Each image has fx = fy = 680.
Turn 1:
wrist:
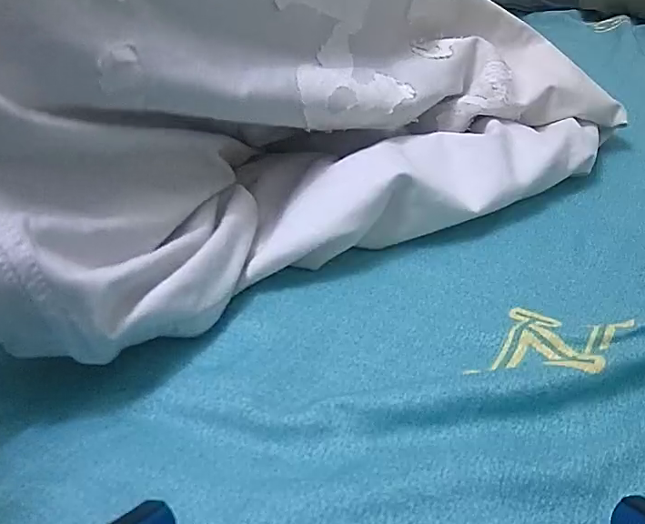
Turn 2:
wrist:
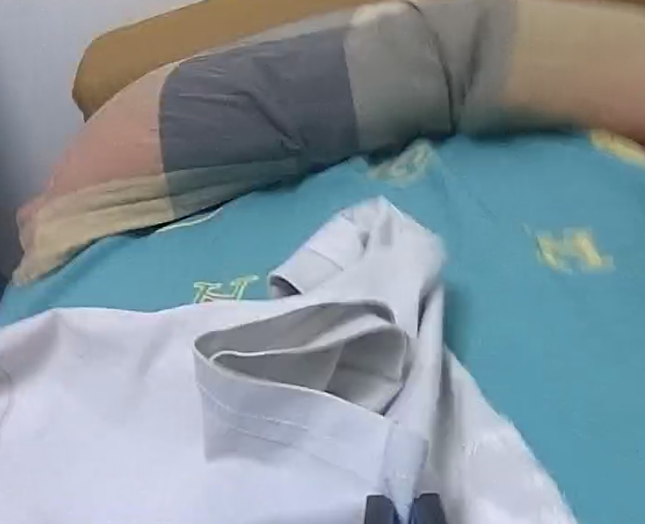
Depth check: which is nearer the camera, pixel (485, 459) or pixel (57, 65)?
pixel (485, 459)
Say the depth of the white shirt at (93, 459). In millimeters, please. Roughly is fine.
approximately 198 mm
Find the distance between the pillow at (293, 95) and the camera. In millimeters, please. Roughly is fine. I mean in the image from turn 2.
approximately 502 mm
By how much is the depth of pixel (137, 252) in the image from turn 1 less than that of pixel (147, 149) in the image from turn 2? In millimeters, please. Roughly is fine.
300 mm
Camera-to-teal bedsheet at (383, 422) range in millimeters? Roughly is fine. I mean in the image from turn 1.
approximately 173 mm
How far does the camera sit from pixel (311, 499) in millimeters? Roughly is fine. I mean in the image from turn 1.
approximately 156 mm
